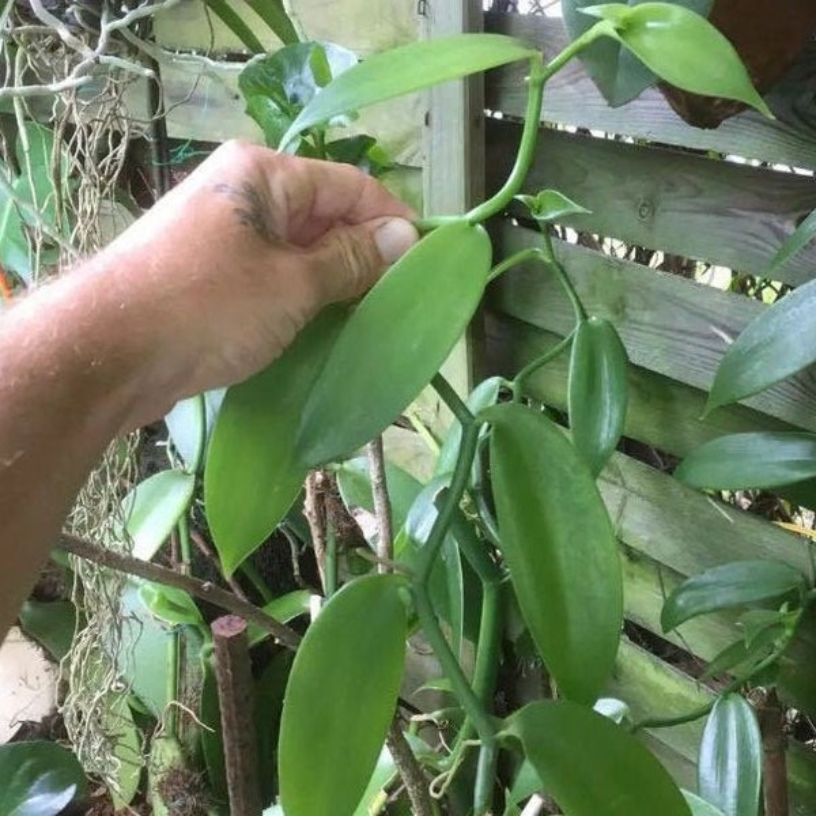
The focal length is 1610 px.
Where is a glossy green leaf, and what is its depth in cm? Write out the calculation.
Position in the image: (558, 547)
Edge pixels: (514, 403), (593, 702)
Size in pixels = sqrt((593 - 514)^2 + (702 - 403)^2) = 309 px
Actual size ≈ 17.5 cm
Distance = focal length * actual size / size in pixels = 1610 * 17.5 / 309 = 91.2 cm
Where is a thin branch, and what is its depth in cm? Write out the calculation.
Position in the image: (184, 585)
Edge pixels: (61, 536), (298, 634)
Size in pixels = sqrt((298 - 61)^2 + (634 - 536)^2) = 256 px
Actual size ≈ 17.0 cm
Distance = focal length * actual size / size in pixels = 1610 * 17.0 / 256 = 106.9 cm
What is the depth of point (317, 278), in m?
0.912
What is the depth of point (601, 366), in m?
1.162
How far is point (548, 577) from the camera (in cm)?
91.0
